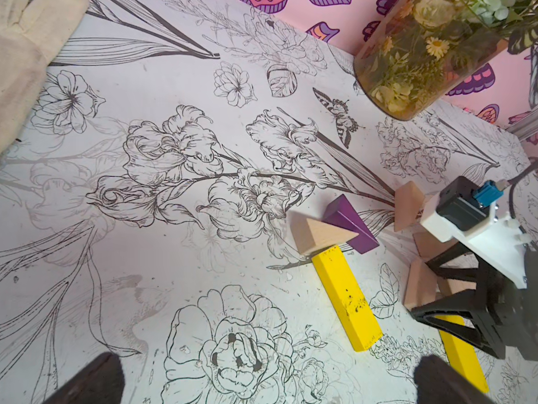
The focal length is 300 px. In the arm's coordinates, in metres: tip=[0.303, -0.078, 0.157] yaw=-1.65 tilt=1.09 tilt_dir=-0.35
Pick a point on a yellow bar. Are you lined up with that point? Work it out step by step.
Yellow bar: pixel (353, 309)
Where the gripper would land, going straight down: (172, 388)
Gap right in the picture: about 0.155 m
Gap up in the picture: about 0.060 m
Picture right, in the arm's axes = (cos(yaw), sin(yaw)) = (cos(-1.65), sin(-1.65)) = (-0.079, -0.997)
Picture up, in the arm's axes = (-sin(yaw), cos(yaw)) = (0.997, -0.079)
Move = gap right * picture right + gap up * picture up = 0.155 * (-0.079, -0.997) + 0.060 * (0.997, -0.079) = (0.048, -0.159) m
Goal = tip + move = (0.303, -0.078) + (0.048, -0.159) = (0.351, -0.237) m
Length of the move = sqrt(0.048^2 + (-0.159)^2) = 0.166 m
Lined up (within 0.02 m)? 0.166 >= 0.02, so no
